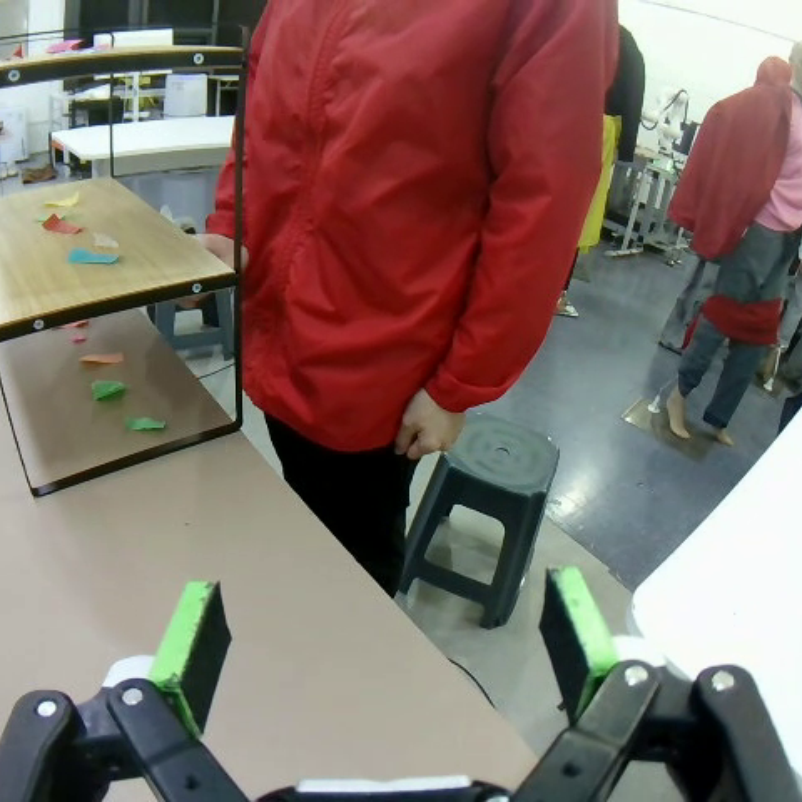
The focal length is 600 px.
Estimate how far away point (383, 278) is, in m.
0.592
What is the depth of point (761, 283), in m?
1.809
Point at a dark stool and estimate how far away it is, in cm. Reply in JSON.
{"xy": [498, 472], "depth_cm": 127.7}
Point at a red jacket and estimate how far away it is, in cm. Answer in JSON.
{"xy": [423, 141], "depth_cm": 51.6}
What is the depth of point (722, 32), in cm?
403.9
